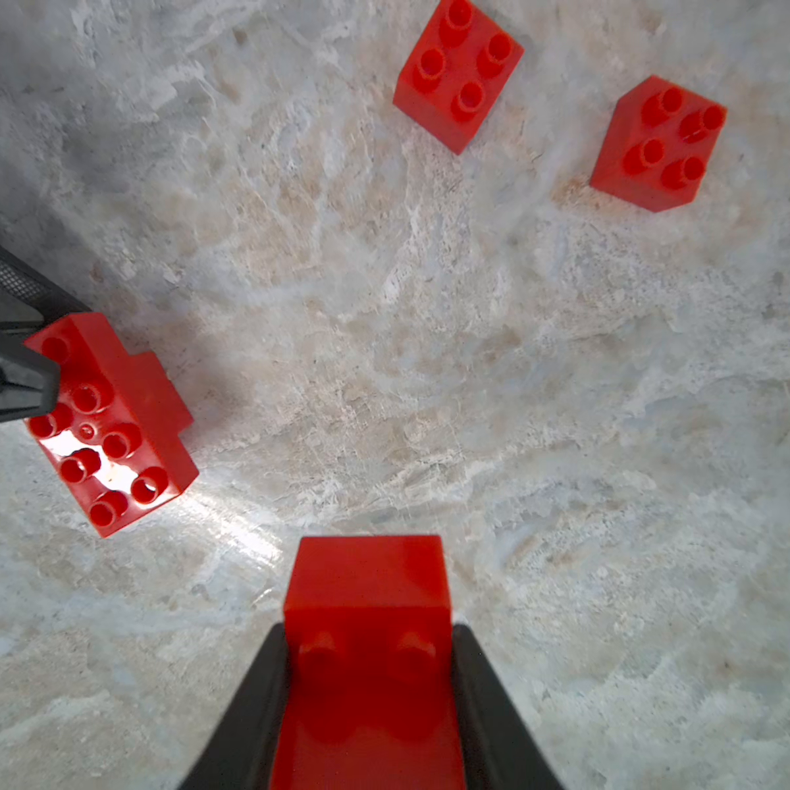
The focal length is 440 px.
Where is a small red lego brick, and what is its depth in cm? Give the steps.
Position in the image: (665, 124)
Endpoints: (609, 126), (707, 164)
Size in pixels = sqrt((707 - 609)^2 + (164 - 126)^2) = 105 px
Actual size: about 3.6 cm
Depth = focal length * actual size / size in pixels = 440 * 3.6 / 105 = 15.1 cm
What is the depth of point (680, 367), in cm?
19.6
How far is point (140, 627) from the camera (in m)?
0.198
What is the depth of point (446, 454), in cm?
19.5
